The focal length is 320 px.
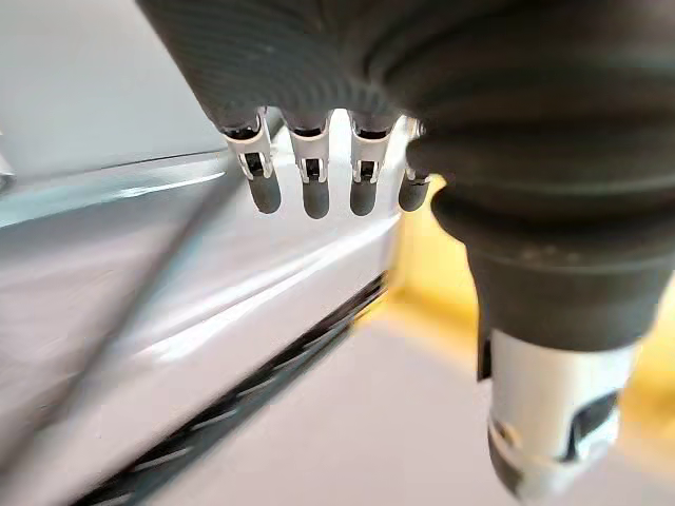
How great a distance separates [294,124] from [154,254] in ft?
0.560

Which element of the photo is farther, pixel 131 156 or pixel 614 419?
pixel 131 156

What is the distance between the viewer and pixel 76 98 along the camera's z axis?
0.159m

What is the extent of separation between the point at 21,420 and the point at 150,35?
249 millimetres

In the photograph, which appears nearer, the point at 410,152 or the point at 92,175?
the point at 410,152

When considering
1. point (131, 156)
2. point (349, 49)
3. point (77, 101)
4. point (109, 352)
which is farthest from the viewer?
point (109, 352)

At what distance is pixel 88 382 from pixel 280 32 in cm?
27.2

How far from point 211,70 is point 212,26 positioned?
14 mm

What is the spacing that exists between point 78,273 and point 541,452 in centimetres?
24.3

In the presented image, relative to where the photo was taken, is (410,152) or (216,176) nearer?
(410,152)

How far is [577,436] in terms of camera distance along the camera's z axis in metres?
0.066

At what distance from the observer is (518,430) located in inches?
2.88

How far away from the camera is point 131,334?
238mm

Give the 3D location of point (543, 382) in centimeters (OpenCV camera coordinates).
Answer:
(4.1, 2.5, 6.6)

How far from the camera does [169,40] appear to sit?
0.067 meters

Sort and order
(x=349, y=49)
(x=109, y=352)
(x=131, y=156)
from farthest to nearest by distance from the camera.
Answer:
1. (x=109, y=352)
2. (x=131, y=156)
3. (x=349, y=49)

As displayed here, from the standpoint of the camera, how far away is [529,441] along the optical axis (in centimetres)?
7.2

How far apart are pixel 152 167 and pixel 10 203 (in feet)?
0.231

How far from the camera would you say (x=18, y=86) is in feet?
0.461

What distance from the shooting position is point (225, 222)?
0.852 feet

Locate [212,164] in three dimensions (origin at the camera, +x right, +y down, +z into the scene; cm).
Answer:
(-9.6, -7.0, 22.9)

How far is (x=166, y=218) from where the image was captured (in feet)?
0.726

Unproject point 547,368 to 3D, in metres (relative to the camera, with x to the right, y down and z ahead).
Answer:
(0.041, 0.022, 0.065)
